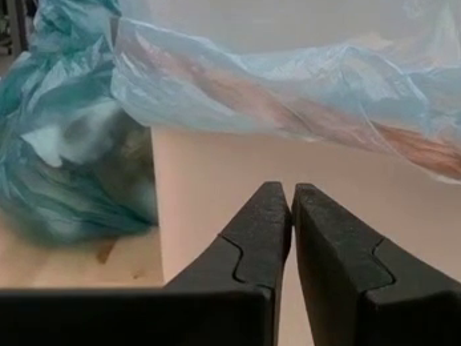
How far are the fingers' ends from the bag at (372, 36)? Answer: Straight-line range from the fingertips to the bag at (372, 36): 8.5 centimetres.
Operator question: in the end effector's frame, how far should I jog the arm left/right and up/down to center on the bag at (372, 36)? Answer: To center the bag at (372, 36) on the tool axis, the gripper moves 3.4 centimetres to the right and 3.3 centimetres up.
